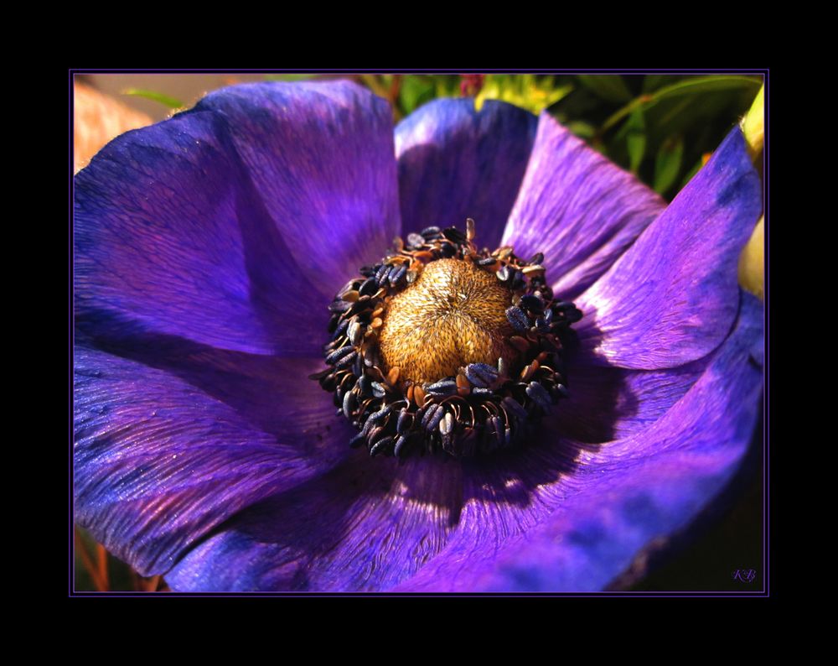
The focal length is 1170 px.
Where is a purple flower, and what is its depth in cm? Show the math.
Position in the image: (256, 334)
Endpoints: (80, 339), (758, 354)
Apparent size = sqrt((758 - 80)^2 + (354 - 339)^2) = 678 px
Physical size: about 6.9 cm
Depth = focal length * physical size / apparent size = 1170 * 6.9 / 678 = 11.9 cm
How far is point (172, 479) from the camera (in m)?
0.113
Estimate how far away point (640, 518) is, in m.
0.094
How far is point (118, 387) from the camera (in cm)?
11.5
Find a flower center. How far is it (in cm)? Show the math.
Position in the image: (447, 348)
Endpoints: (313, 378), (577, 310)
Apparent size = sqrt((577 - 313)^2 + (378 - 310)^2) = 273 px
Physical size: about 2.8 cm
Depth = focal length * physical size / apparent size = 1170 * 2.8 / 273 = 12.0 cm
